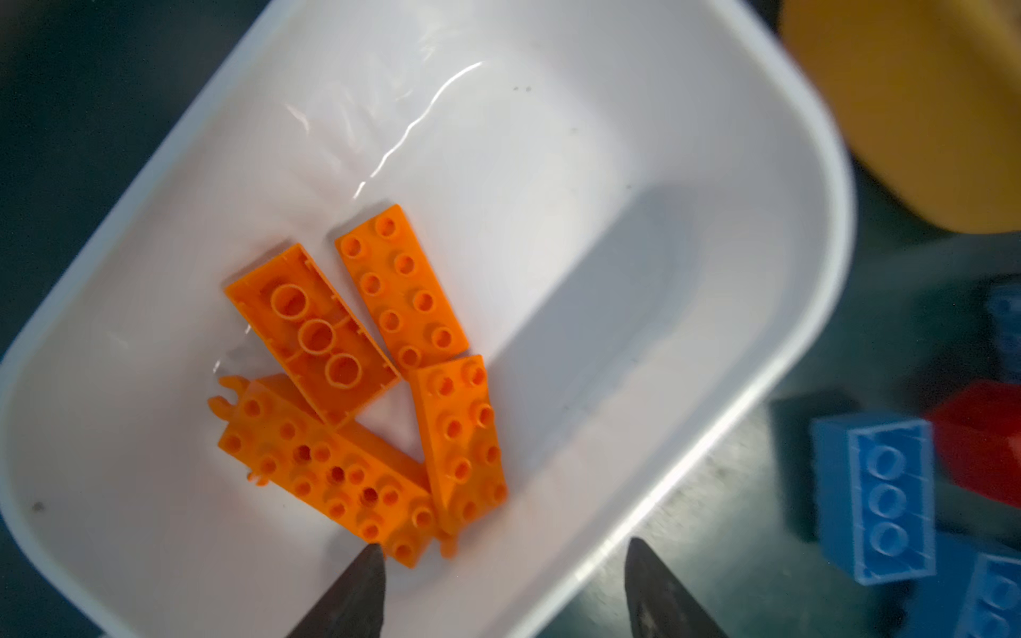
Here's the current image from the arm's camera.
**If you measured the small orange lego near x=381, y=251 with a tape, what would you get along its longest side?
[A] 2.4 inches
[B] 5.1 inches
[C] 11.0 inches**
[A] 2.4 inches

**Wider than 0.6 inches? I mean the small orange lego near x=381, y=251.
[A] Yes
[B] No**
[A] Yes

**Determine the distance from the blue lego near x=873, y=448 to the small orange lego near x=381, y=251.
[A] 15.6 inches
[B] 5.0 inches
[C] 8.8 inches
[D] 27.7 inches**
[C] 8.8 inches

